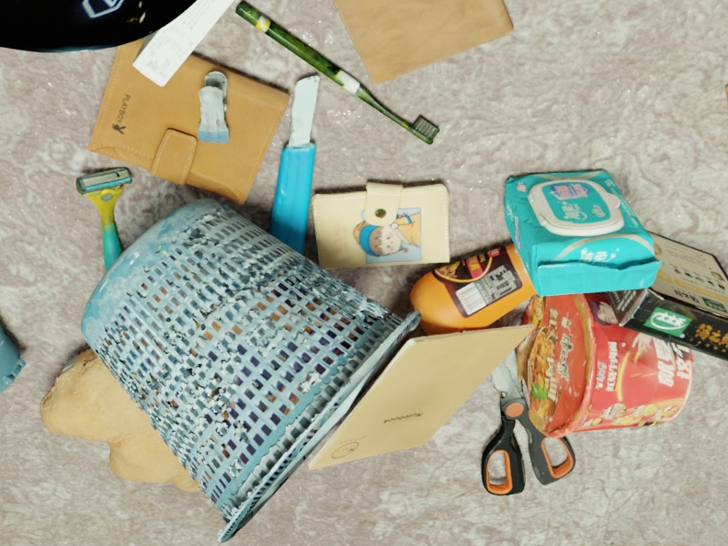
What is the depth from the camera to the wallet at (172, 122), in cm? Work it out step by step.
Edges: (104, 90), (267, 151)
True size parallel to the image plane ≈ 13.5 cm
Size in the image = √((267 - 104)² + (151 - 90)²) = 174 px
Focal length ≈ 840 px
Distance = focal length × true size / size in the image = 840 × 13.5 / 174 = 65.2 cm
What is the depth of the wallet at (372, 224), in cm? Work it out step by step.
Edges: (313, 227), (448, 220)
True size parallel to the image plane ≈ 11.5 cm
Size in the image = √((448 - 313)² + (227 - 220)²) = 135 px
Distance = focal length × true size / size in the image = 840 × 11.5 / 135 = 71.6 cm
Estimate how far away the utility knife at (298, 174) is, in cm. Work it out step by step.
Edges: (307, 76), (286, 245)
True size parallel to the image plane ≈ 14.1 cm
Size in the image = √((307 - 286)² + (245 - 76)²) = 170 px
Distance = focal length × true size / size in the image = 840 × 14.1 / 170 = 69.7 cm
